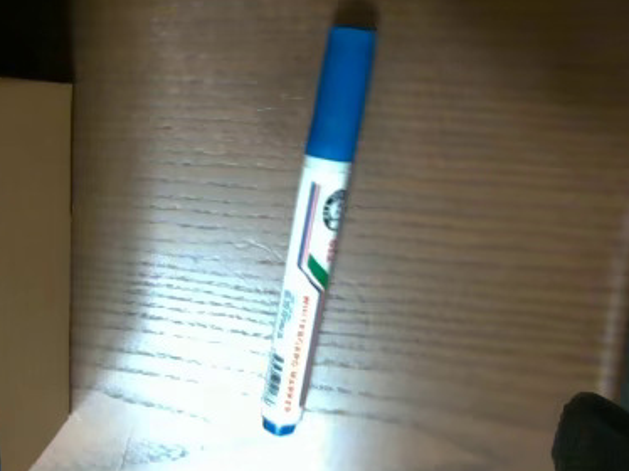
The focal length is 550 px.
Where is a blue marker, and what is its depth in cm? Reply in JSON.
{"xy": [352, 42], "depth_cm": 15.8}
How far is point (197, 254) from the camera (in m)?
0.197
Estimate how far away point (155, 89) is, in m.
0.183
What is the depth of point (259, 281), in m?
0.196
